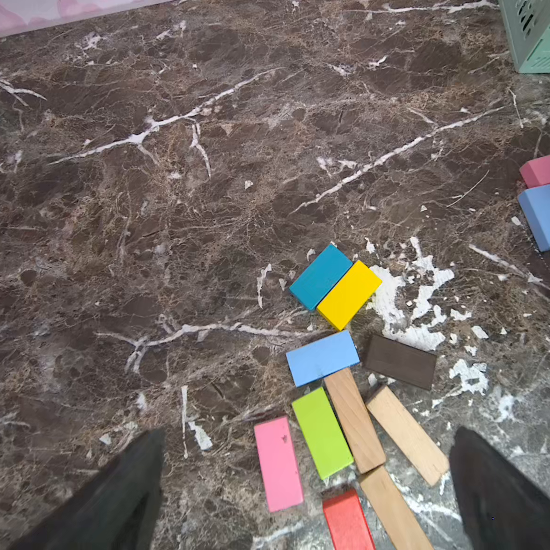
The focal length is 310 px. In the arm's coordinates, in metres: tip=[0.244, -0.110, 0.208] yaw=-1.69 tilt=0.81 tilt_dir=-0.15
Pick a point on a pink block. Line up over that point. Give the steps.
Pink block: pixel (283, 488)
Going straight down, the gripper lands at: (300, 409)
Offset right in the image ≈ -0.013 m
Offset up in the image ≈ -0.054 m
Image right, in the arm's axes = (cos(yaw), sin(yaw)) = (cos(-1.69), sin(-1.69)) = (-0.119, -0.993)
Image up, in the arm's axes = (-sin(yaw), cos(yaw)) = (0.993, -0.119)
Move = offset right × image right + offset up × image up = -0.013 × (-0.119, -0.993) + (-0.054) × (0.993, -0.119) = (-0.052, 0.019) m
Goal = tip + move = (0.244, -0.110) + (-0.052, 0.019) = (0.192, -0.091) m
Distance to move = √((-0.052)² + 0.019²) = 0.055 m
Already lined up (within 0.02 m)? 0.055 ≥ 0.02, so no
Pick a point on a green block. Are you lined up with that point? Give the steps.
Green block: pixel (314, 414)
Going straight down, the gripper lands at: (300, 409)
Offset right in the image ≈ 0.012 m
Offset up in the image ≈ -0.004 m
Image right, in the arm's axes = (cos(yaw), sin(yaw)) = (cos(-1.69), sin(-1.69)) = (-0.119, -0.993)
Image up, in the arm's axes = (-sin(yaw), cos(yaw)) = (0.993, -0.119)
Move = offset right × image right + offset up × image up = 0.012 × (-0.119, -0.993) + (-0.004) × (0.993, -0.119) = (-0.005, -0.011) m
Goal = tip + move = (0.244, -0.110) + (-0.005, -0.011) = (0.239, -0.121) m
Distance to move = √((-0.005)² + (-0.011)²) = 0.012 m
Lined up (within 0.02 m)? 0.012 < 0.02, so yes
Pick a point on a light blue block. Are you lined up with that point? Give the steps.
Light blue block: pixel (318, 359)
Going straight down, the gripper lands at: (300, 409)
Offset right in the image ≈ 0.016 m
Offset up in the image ≈ 0.038 m
Image right, in the arm's axes = (cos(yaw), sin(yaw)) = (cos(-1.69), sin(-1.69)) = (-0.119, -0.993)
Image up, in the arm's axes = (-sin(yaw), cos(yaw)) = (0.993, -0.119)
Move = offset right × image right + offset up × image up = 0.016 × (-0.119, -0.993) + 0.038 × (0.993, -0.119) = (0.036, -0.020) m
Goal = tip + move = (0.244, -0.110) + (0.036, -0.020) = (0.280, -0.130) m
Distance to move = √(0.036² + (-0.020)²) = 0.041 m
Lined up (within 0.02 m)? 0.041 ≥ 0.02, so no
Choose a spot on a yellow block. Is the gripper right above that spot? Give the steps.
Yellow block: pixel (358, 283)
Going straight down, the gripper lands at: (300, 409)
Offset right in the image ≈ 0.055 m
Offset up in the image ≈ 0.102 m
Image right, in the arm's axes = (cos(yaw), sin(yaw)) = (cos(-1.69), sin(-1.69)) = (-0.119, -0.993)
Image up, in the arm's axes = (-sin(yaw), cos(yaw)) = (0.993, -0.119)
Move = offset right × image right + offset up × image up = 0.055 × (-0.119, -0.993) + 0.102 × (0.993, -0.119) = (0.095, -0.067) m
Goal = tip + move = (0.244, -0.110) + (0.095, -0.067) = (0.339, -0.177) m
Distance to move = √(0.095² + (-0.067)²) = 0.116 m
Lined up (within 0.02 m)? 0.116 ≥ 0.02, so no
